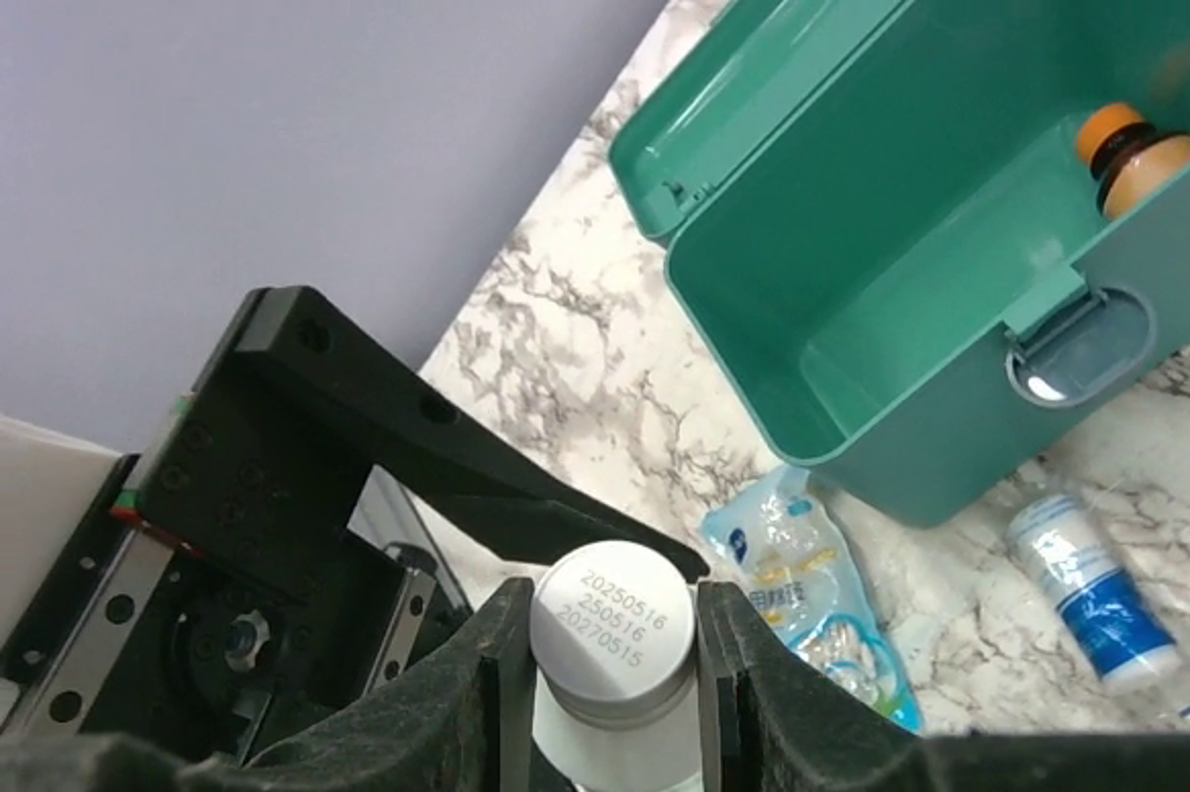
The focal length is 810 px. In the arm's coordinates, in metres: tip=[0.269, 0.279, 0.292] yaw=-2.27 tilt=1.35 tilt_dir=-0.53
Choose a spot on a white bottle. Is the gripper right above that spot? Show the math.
White bottle: at (615, 603)
Where the gripper would land: (620, 592)
Gap right in the image: about 0.008 m
Gap up in the image: about -0.006 m
Image right, in the arm's axes = (cos(yaw), sin(yaw)) = (cos(-2.27), sin(-2.27)) = (-0.644, -0.765)
Image up, in the arm's axes = (-sin(yaw), cos(yaw)) = (0.765, -0.644)
Move = gap right * image right + gap up * image up = 0.008 * (-0.644, -0.765) + (-0.006) * (0.765, -0.644) = (-0.010, -0.002) m
New position = tip + move = (0.269, 0.279) + (-0.010, -0.002) = (0.259, 0.277) m
Length of the move = sqrt((-0.010)^2 + (-0.002)^2) = 0.010 m
Lined up (within 0.02 m)? 0.010 < 0.02, so yes
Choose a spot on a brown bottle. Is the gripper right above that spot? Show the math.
Brown bottle: at (1131, 158)
Where the gripper would land: (620, 592)
Gap right in the image: about 0.107 m
Gap up in the image: about 0.224 m
Image right, in the arm's axes = (cos(yaw), sin(yaw)) = (cos(-2.27), sin(-2.27)) = (-0.644, -0.765)
Image up, in the arm's axes = (-sin(yaw), cos(yaw)) = (0.765, -0.644)
Move = gap right * image right + gap up * image up = 0.107 * (-0.644, -0.765) + 0.224 * (0.765, -0.644) = (0.102, -0.226) m
New position = tip + move = (0.269, 0.279) + (0.102, -0.226) = (0.371, 0.053) m
Length of the move = sqrt(0.102^2 + (-0.226)^2) = 0.248 m
Lined up (within 0.02 m)? 0.248 >= 0.02, so no
